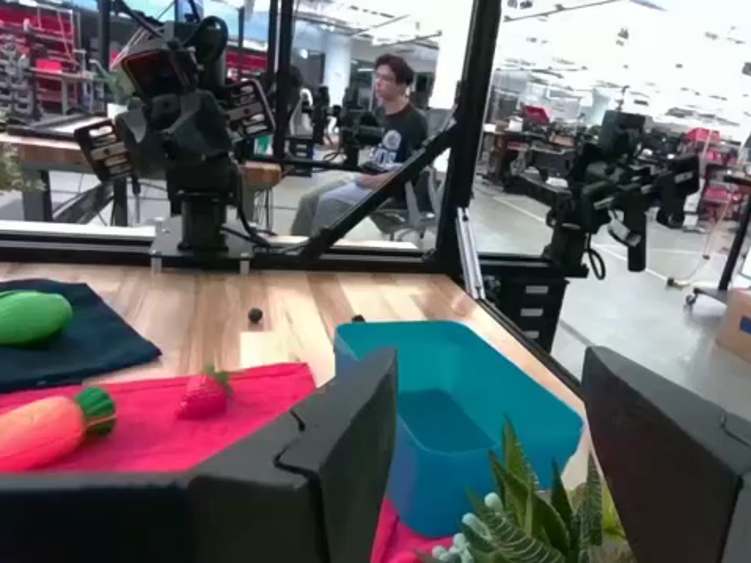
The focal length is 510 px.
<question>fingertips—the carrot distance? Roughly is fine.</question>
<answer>34 centimetres from the fingertips.</answer>
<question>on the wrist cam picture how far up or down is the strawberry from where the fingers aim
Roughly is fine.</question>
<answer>Moving 16 centimetres down aligns it.</answer>
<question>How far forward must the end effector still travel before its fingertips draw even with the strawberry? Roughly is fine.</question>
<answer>That'd be 25 centimetres.</answer>
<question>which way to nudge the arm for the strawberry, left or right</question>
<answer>Should be left.</answer>
